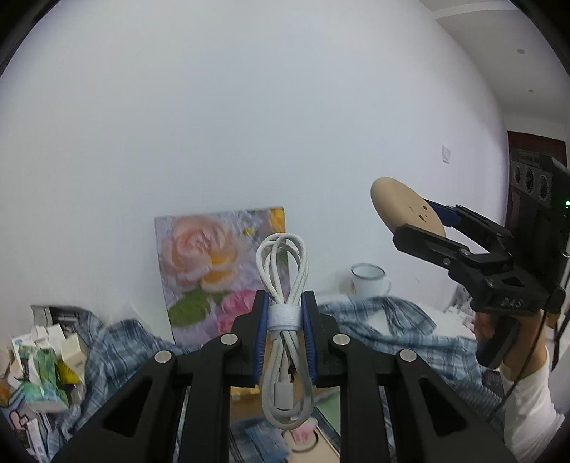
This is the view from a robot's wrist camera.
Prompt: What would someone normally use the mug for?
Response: Drinking hot drinks

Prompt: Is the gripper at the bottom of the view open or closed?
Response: It is closed around something.

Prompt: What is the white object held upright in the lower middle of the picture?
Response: It is a bundled white cable.

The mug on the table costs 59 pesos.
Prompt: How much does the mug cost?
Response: 59 pesos

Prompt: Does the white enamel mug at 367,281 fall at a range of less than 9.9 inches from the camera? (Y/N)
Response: N

